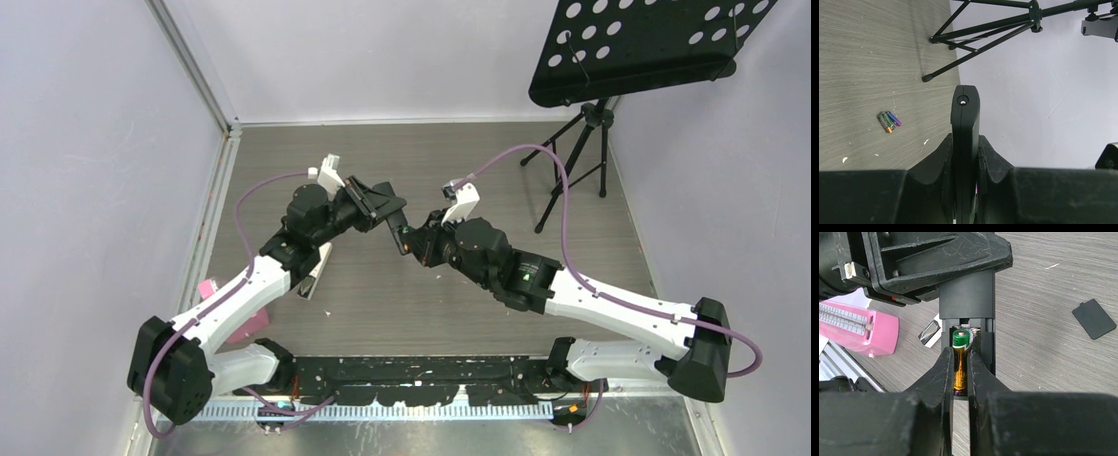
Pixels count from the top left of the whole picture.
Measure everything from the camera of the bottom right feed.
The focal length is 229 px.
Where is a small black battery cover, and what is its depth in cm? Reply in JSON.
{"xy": [1093, 318], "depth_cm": 34.4}
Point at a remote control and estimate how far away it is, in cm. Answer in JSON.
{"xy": [967, 300], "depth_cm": 14.9}
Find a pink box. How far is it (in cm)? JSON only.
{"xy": [855, 327], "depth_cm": 47.5}
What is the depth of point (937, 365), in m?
0.115
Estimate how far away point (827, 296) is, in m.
0.187
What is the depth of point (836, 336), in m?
0.466
